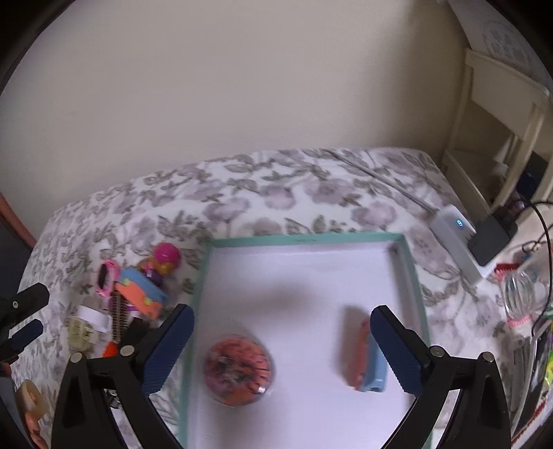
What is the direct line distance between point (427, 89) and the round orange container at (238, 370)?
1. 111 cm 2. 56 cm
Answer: 2.
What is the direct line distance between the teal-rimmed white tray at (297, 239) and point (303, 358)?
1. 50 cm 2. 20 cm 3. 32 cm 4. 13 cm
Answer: 4.
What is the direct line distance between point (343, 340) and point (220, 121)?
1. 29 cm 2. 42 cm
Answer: 2.
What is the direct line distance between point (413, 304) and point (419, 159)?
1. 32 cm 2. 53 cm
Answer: 1.
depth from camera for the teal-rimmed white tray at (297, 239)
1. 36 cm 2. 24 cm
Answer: 2.
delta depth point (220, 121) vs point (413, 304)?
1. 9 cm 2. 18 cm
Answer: 2.
